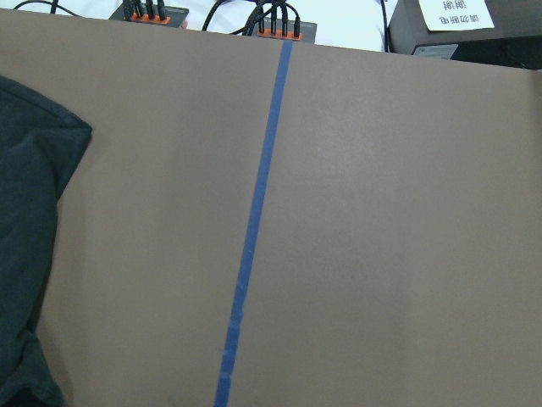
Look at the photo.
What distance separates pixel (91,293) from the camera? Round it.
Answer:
32 cm.
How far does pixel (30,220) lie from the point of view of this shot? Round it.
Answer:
33 cm.
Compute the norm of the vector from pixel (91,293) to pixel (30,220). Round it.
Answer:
8 cm.
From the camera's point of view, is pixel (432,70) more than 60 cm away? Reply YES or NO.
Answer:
NO.
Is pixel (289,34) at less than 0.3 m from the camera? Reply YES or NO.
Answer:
NO.
